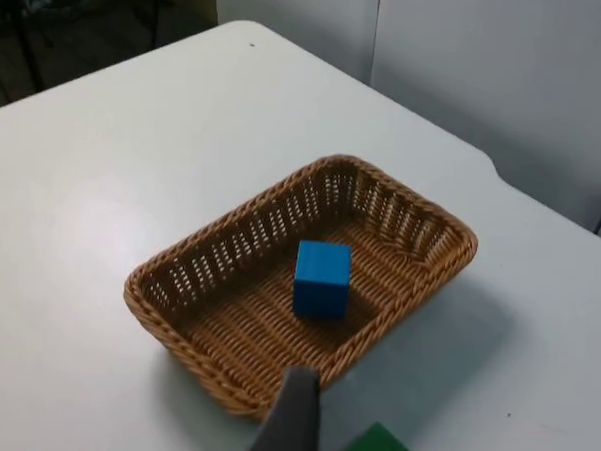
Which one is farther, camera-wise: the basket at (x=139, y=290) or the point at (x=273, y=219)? Comparing the point at (x=273, y=219) and the basket at (x=139, y=290), the more distant object is the point at (x=273, y=219).
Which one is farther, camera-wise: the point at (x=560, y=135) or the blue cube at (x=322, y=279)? Comparing the blue cube at (x=322, y=279) and the point at (x=560, y=135), the more distant object is the point at (x=560, y=135).
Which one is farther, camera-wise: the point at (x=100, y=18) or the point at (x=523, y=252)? Comparing the point at (x=523, y=252) and the point at (x=100, y=18), the more distant object is the point at (x=100, y=18).
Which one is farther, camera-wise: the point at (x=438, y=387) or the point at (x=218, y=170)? Comparing the point at (x=218, y=170) and the point at (x=438, y=387), the more distant object is the point at (x=218, y=170).
